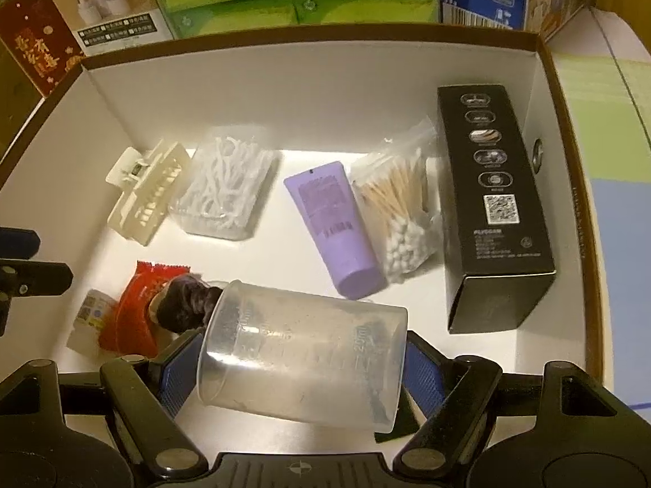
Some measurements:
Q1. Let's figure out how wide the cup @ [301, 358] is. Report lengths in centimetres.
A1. 4.2

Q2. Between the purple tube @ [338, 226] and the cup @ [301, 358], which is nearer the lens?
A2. cup

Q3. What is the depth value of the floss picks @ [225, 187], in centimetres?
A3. 30.3

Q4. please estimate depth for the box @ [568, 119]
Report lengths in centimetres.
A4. 15.5

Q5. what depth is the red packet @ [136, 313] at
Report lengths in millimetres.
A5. 259

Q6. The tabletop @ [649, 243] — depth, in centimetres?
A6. 22.6

